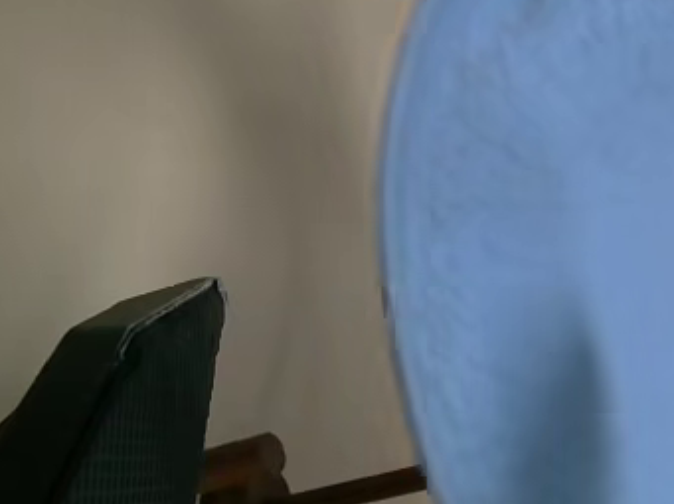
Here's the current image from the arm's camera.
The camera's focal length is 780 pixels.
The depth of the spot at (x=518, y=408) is 11.7 cm.
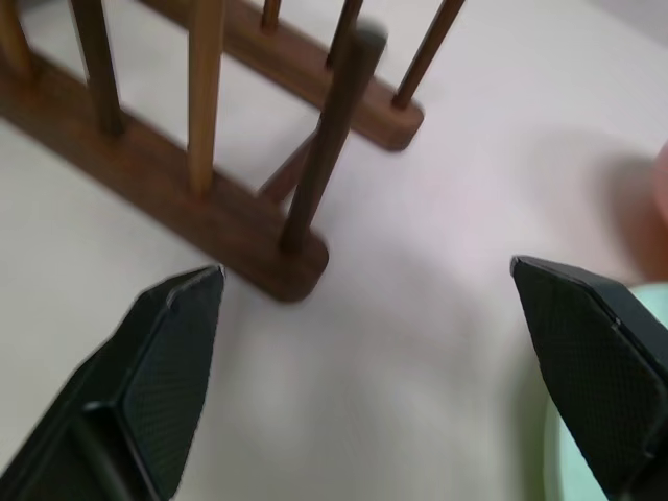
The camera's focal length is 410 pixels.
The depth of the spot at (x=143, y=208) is 15.7 cm.
